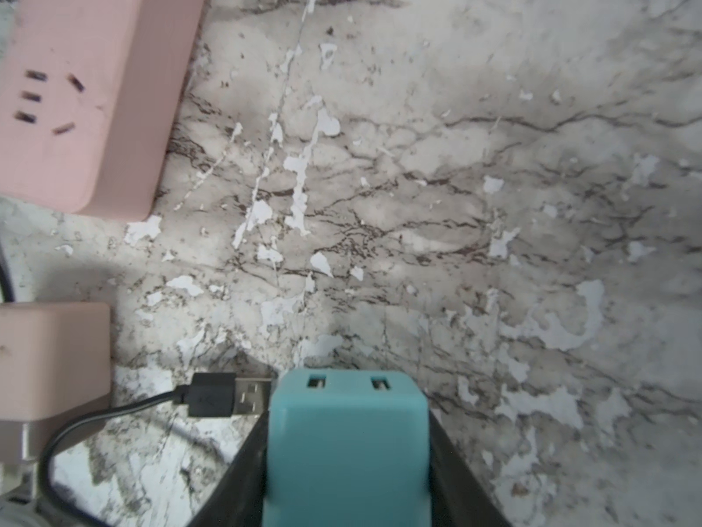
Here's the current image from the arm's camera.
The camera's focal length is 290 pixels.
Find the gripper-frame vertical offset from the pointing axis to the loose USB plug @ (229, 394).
6 millimetres up

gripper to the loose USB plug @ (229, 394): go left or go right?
left

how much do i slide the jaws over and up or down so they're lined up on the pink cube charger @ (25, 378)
96 millimetres to the left / 18 millimetres up

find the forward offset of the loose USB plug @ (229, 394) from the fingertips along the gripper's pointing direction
around 7 millimetres

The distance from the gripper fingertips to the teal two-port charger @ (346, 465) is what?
around 28 millimetres

